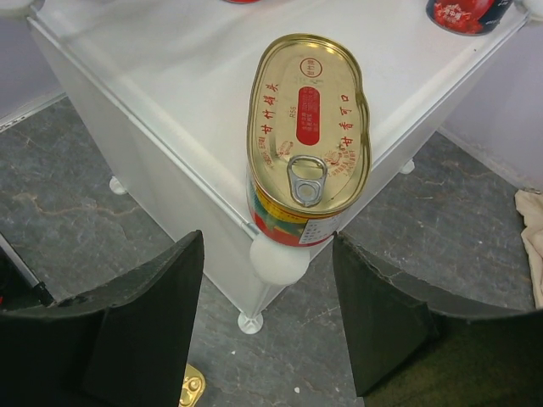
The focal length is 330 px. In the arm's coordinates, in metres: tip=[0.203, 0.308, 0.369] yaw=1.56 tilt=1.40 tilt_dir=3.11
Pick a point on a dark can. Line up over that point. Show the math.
Dark can: pixel (470, 17)
Going straight down, the gripper lands at: (259, 272)
Error right in the picture ~ 0.194 m
Error up in the picture ~ 0.244 m
Picture right, in the arm's axes = (cos(yaw), sin(yaw)) = (cos(1.56), sin(1.56)) = (0.011, 1.000)
Picture up, in the arm's axes = (-sin(yaw), cos(yaw)) = (-1.000, 0.011)
Move = error right * picture right + error up * picture up = 0.194 * (0.011, 1.000) + 0.244 * (-1.000, 0.011) = (-0.242, 0.197) m
New position = tip + move = (0.203, 0.308) + (-0.242, 0.197) = (-0.039, 0.505) m
Distance to move = sqrt((-0.242)**2 + 0.197**2) = 0.312 m
Lined up to begin with (within 0.02 m)? 0.312 >= 0.02, so no
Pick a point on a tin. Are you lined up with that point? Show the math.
Tin: pixel (308, 123)
Going straight down, the gripper lands at: (259, 272)
Error right in the picture ~ 0.025 m
Error up in the picture ~ 0.078 m
Picture right, in the arm's axes = (cos(yaw), sin(yaw)) = (cos(1.56), sin(1.56)) = (0.011, 1.000)
Picture up, in the arm's axes = (-sin(yaw), cos(yaw)) = (-1.000, 0.011)
Move = error right * picture right + error up * picture up = 0.025 * (0.011, 1.000) + 0.078 * (-1.000, 0.011) = (-0.078, 0.026) m
New position = tip + move = (0.203, 0.308) + (-0.078, 0.026) = (0.125, 0.334) m
Distance to move = sqrt((-0.078)**2 + 0.026**2) = 0.082 m
Lined up (within 0.02 m)? 0.082 >= 0.02, so no
